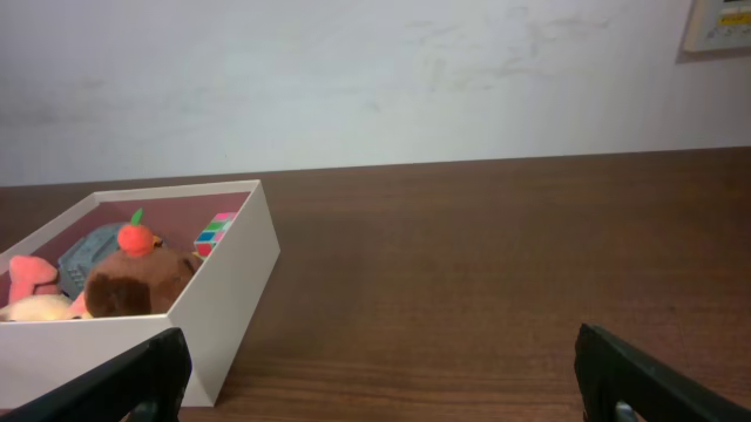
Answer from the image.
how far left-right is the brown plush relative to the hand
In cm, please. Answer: Left: 16.4 cm.
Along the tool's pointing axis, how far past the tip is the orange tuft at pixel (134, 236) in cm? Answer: 15.7 cm.
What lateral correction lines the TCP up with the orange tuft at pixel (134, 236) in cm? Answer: Left: 16.6 cm.
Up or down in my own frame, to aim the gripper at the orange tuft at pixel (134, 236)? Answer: Down.
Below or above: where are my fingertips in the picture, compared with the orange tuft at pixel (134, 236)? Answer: Below.
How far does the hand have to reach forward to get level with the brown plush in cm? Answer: 14.3 cm.
